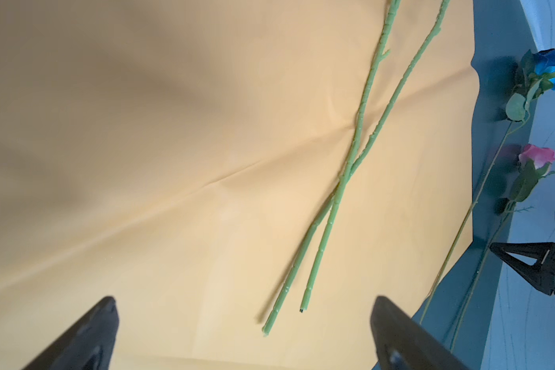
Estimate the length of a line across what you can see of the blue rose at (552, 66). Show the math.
Physical size ≈ 6.4 cm
Edge pixels: (551, 49), (554, 89)
Apparent size = √((554 - 551)² + (89 - 49)²) = 40 px
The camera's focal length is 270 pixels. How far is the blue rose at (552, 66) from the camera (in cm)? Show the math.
Distance = focal length · physical size / apparent size = 270 · 6.4 / 40 = 43.2 cm
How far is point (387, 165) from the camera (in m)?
0.28
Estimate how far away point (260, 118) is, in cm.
18.6
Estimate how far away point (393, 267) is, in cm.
31.1
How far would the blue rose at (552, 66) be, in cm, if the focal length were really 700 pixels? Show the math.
Distance = focal length · physical size / apparent size = 700 · 6.4 / 40 = 112.0 cm
